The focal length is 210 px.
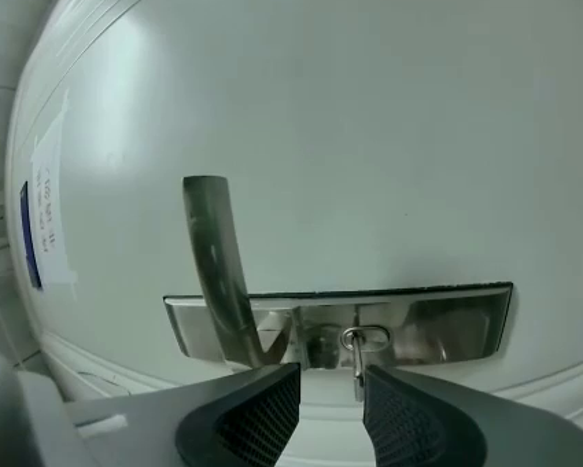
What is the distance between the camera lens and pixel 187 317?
17.7cm

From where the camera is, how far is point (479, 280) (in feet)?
0.37

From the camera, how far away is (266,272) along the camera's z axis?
156mm

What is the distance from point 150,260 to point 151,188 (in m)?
0.07

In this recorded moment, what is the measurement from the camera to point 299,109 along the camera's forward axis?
139 mm

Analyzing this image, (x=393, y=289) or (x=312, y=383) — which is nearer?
(x=393, y=289)

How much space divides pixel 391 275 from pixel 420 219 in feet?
0.14

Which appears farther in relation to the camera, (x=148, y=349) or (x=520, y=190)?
(x=148, y=349)

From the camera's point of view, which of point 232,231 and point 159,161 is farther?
point 159,161

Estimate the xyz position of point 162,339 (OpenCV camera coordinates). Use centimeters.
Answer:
(-14.9, 11.0, 20.1)

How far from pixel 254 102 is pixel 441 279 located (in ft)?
0.62

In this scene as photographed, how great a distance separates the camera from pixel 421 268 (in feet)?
0.40

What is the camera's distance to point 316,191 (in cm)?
14.0

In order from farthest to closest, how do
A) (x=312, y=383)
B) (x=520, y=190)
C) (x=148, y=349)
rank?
1. (x=148, y=349)
2. (x=312, y=383)
3. (x=520, y=190)

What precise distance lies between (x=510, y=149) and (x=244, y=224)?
21.0 centimetres

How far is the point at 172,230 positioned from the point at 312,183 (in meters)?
0.13

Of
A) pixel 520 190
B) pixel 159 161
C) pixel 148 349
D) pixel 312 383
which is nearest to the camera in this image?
pixel 520 190

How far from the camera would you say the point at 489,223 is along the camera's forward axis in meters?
0.11

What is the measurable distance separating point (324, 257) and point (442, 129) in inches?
4.75

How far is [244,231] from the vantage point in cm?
15.8

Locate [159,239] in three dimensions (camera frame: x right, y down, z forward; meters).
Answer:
(-0.121, 0.002, 0.183)

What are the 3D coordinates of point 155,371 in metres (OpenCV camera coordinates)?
(-0.186, 0.167, 0.218)

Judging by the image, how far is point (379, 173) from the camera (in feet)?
0.42
